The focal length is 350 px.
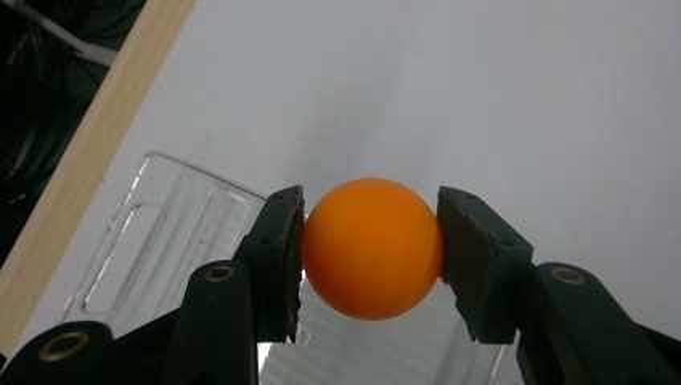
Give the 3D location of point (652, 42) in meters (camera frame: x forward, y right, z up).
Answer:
(0.242, 0.218, 0.105)

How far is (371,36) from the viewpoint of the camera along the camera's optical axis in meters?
0.31

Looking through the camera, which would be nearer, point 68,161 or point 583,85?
point 583,85

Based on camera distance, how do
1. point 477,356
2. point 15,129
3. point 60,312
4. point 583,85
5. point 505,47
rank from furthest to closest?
point 15,129
point 60,312
point 505,47
point 583,85
point 477,356

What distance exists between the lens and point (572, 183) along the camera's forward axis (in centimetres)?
23.5

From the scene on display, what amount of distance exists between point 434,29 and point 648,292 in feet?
0.79

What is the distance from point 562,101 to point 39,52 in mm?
2031

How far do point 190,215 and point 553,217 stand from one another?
0.29 metres

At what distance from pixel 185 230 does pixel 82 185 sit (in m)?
0.17

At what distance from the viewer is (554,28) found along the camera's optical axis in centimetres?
26.4

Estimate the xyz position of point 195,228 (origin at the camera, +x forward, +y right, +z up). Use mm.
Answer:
(309, -129, -32)

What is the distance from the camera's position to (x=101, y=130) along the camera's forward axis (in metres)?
0.40

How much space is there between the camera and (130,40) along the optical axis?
417mm

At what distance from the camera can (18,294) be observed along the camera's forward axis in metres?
0.38

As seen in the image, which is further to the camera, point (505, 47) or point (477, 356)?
point (505, 47)

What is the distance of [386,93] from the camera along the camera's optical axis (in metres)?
0.29

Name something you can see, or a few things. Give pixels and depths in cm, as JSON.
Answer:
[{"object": "orange ball", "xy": [371, 246], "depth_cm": 7.8}]

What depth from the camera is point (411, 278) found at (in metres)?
0.08
